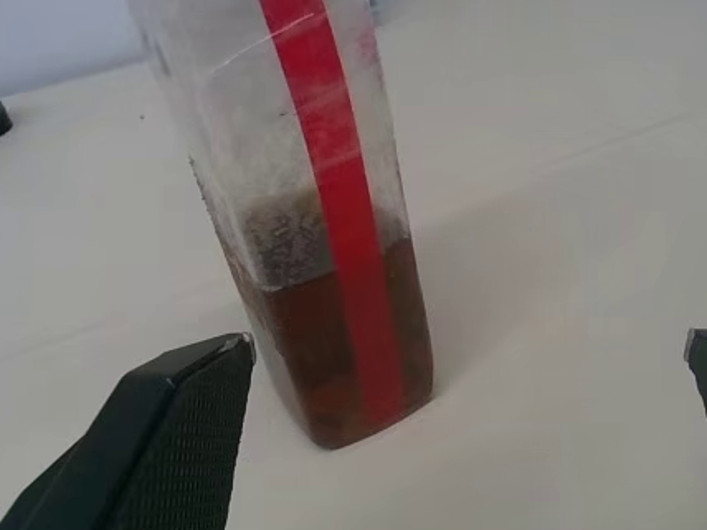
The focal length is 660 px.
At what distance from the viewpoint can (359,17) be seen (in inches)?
5.59

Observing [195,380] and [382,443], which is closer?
[195,380]

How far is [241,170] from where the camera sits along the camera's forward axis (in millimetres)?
147

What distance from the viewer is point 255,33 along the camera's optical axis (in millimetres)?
136

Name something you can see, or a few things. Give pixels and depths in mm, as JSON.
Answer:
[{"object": "drink", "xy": [332, 349], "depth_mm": 175}]

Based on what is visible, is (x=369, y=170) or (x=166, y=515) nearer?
(x=166, y=515)

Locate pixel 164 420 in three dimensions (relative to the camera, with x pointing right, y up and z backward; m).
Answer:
(-0.020, -0.017, -0.072)

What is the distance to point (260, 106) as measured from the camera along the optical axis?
143mm

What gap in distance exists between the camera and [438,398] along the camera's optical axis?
0.684 feet

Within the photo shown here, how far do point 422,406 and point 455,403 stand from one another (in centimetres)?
1.1

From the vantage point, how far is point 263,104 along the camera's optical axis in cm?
14.3

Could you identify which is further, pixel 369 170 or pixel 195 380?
pixel 369 170

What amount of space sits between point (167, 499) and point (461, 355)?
0.523ft

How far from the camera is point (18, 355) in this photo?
272mm

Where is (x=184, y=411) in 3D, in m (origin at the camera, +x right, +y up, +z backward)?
(-0.019, -0.017, -0.077)

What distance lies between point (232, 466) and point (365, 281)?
0.271ft

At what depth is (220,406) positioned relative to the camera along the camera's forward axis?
90 millimetres

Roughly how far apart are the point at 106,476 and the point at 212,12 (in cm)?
9.7
